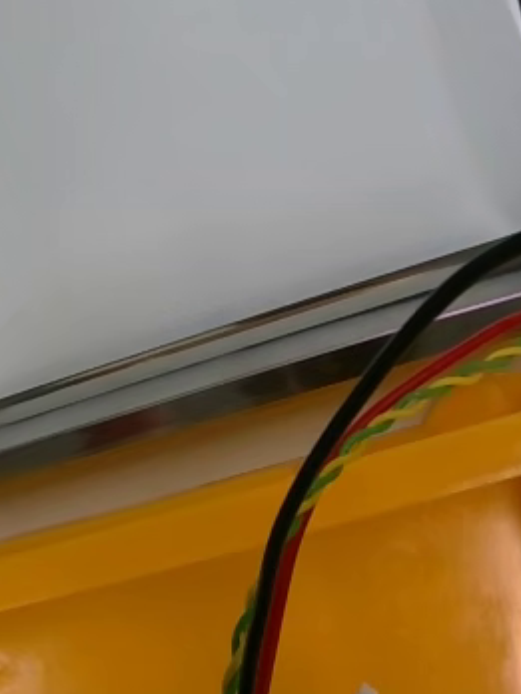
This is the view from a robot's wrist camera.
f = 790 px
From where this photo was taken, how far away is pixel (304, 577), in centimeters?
27.5 centimeters
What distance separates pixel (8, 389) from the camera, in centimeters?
26.6 centimeters
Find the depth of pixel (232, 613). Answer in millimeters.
280 millimeters
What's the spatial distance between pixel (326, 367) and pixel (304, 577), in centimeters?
8.8 centimeters
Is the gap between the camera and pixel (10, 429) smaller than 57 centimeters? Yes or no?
yes
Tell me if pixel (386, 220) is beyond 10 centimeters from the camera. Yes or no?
yes
